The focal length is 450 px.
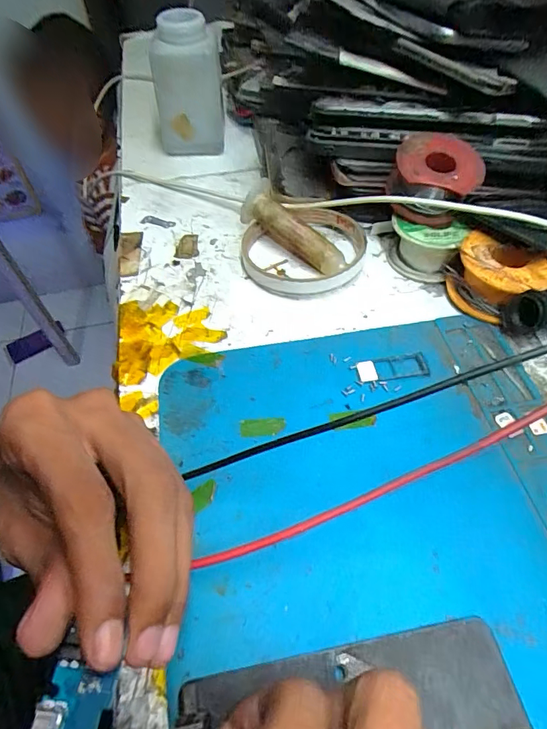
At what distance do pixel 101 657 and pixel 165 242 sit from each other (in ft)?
0.88

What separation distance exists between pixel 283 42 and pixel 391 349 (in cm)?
31.1

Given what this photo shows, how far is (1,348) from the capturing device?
147.9cm

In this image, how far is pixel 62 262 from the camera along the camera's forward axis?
1559mm

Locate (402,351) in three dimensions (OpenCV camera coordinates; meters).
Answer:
(0.074, -0.008, 0.255)

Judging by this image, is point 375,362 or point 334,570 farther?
point 375,362

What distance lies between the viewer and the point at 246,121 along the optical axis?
0.43 metres

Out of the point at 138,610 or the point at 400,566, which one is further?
the point at 400,566

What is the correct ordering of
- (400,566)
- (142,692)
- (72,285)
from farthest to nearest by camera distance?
(72,285) → (400,566) → (142,692)

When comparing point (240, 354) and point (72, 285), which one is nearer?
point (240, 354)

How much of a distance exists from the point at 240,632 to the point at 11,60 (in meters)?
0.97

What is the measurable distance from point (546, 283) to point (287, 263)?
0.508ft

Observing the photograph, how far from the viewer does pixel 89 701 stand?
119 mm

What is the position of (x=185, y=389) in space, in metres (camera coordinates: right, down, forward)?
(-0.048, 0.014, 0.243)

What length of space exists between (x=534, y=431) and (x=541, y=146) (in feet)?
0.60

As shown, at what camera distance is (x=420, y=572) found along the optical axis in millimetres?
189

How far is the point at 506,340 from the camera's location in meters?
0.26

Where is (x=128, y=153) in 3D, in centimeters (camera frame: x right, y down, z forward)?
(-13.5, -19.7, 41.2)

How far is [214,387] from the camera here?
9.60 inches

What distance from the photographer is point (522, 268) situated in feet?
0.82

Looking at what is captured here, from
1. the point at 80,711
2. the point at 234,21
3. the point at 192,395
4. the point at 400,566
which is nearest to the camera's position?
the point at 80,711

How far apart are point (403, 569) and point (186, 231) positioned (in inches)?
10.33

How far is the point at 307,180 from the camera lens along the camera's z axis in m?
0.34
